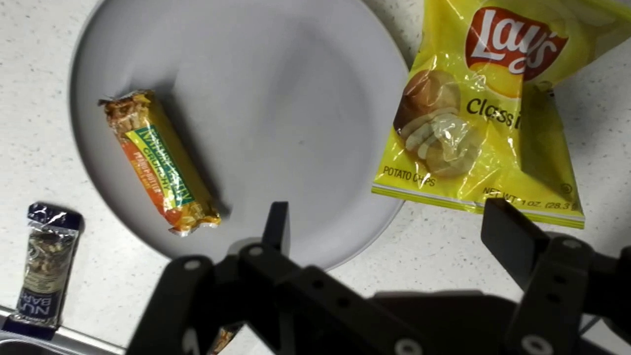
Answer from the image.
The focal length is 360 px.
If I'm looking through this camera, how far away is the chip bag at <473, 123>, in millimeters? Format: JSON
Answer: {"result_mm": 218}
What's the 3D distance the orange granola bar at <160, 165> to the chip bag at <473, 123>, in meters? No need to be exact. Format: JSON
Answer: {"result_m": 0.22}
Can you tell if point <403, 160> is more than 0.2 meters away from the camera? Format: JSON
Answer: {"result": true}
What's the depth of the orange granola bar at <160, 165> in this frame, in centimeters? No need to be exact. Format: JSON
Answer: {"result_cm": 27}
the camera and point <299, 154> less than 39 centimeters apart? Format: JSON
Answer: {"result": true}
